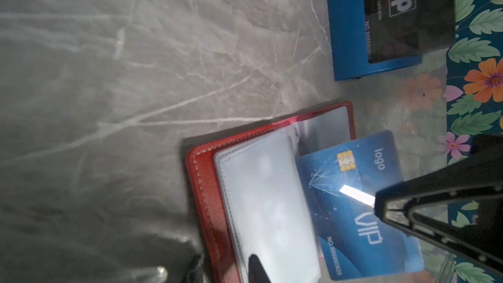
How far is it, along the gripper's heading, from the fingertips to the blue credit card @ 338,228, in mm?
Approx. 30 millimeters.

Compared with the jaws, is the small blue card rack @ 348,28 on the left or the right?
Going by the photo, right.

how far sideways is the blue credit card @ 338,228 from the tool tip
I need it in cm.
6.8 centimeters right to line up with the blue credit card @ 338,228.

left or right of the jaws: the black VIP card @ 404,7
For the black VIP card @ 404,7, it's right.

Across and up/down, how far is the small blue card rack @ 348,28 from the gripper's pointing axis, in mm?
To center the small blue card rack @ 348,28 on the tool axis, the gripper moves 92 millimeters right and 95 millimeters up.

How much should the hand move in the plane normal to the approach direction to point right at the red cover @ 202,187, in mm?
To center the red cover @ 202,187 on the tool axis, the gripper moves 13 millimeters left and 31 millimeters up.

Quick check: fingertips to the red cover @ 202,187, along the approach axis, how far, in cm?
Approx. 1.4 centimeters.

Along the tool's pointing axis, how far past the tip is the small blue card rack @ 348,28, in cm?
Still 11.9 centimeters.

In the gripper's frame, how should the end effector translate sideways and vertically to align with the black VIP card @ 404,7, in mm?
To line the gripper up with the black VIP card @ 404,7 in its own frame, it should move 128 millimeters right and 108 millimeters up.

